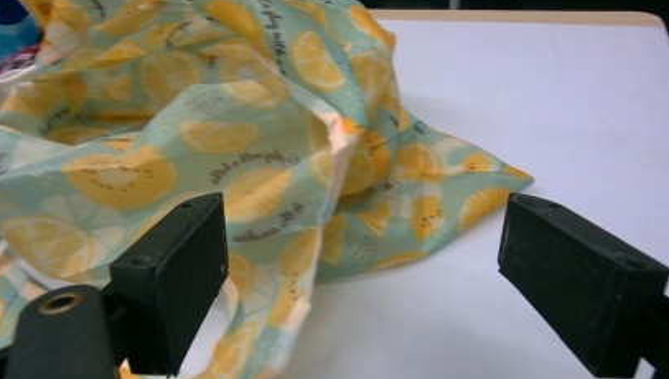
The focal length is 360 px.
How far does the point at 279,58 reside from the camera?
16.7 centimetres

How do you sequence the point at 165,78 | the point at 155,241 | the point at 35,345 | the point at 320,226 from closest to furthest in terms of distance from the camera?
the point at 35,345
the point at 155,241
the point at 320,226
the point at 165,78

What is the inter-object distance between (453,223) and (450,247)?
0.014m

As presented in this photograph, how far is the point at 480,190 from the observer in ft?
0.666

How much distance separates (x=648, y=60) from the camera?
301 millimetres

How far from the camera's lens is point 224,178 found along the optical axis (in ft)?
0.588

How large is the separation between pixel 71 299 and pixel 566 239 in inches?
3.76

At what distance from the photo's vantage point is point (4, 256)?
0.226 meters

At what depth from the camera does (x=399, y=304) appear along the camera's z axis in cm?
17.8

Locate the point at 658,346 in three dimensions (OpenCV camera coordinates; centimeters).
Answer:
(5.5, 2.7, 6.1)

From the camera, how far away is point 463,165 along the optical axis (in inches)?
8.38

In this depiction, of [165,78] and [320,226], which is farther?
[165,78]

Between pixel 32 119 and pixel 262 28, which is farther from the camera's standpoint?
pixel 32 119

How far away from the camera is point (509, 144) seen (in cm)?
25.0

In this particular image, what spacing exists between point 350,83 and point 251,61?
0.571 ft

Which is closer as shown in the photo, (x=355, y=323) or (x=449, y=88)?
(x=355, y=323)

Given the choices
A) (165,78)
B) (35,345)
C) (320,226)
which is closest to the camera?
(35,345)

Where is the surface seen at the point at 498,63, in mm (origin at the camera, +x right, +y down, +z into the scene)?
(150, -115, 328)

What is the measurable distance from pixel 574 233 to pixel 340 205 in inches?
5.48

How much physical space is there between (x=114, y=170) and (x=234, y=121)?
0.061m

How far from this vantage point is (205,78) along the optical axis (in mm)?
309

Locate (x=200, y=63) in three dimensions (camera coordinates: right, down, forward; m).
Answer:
(-0.115, -0.108, 0.305)

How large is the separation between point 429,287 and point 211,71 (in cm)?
25.3
